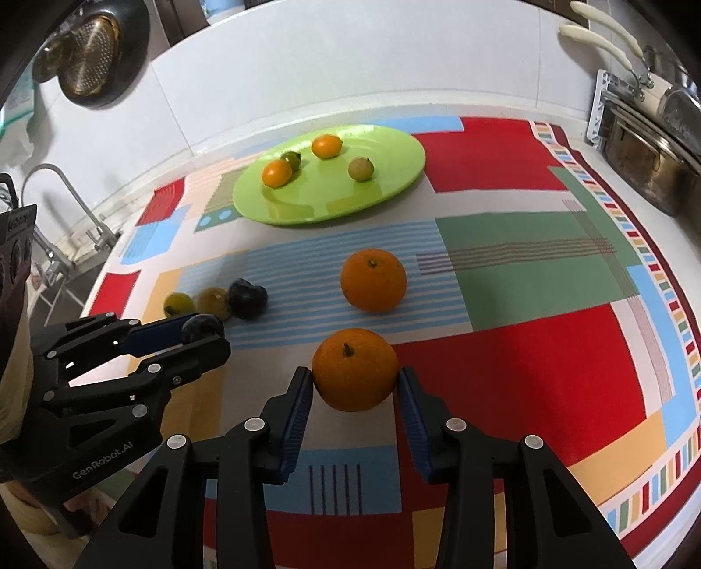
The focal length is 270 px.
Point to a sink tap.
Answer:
(76,197)

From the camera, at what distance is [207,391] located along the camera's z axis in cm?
16.1

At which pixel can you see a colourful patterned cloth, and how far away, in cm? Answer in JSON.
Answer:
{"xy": [525, 350], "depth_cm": 14.3}

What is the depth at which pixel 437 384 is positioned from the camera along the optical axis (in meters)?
0.14

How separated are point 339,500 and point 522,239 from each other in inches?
9.06

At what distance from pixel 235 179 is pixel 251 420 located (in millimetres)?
358

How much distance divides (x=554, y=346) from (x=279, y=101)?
43.1 cm

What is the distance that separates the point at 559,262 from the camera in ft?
0.56

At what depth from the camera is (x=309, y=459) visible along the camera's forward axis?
0.13 meters

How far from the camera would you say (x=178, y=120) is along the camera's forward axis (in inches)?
11.35

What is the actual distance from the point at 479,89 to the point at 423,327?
0.39 metres

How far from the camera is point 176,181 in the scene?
36.1 cm

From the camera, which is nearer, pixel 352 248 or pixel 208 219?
pixel 352 248

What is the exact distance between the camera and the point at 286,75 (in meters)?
0.27

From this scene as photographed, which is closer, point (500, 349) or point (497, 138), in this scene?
point (500, 349)

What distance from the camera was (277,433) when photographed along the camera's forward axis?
2.82 inches

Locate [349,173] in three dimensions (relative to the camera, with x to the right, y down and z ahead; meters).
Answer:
(-0.005, -0.129, 0.250)

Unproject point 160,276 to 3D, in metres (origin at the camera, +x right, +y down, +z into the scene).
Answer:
(-0.218, -0.027, 0.244)

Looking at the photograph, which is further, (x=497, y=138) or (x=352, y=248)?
(x=497, y=138)
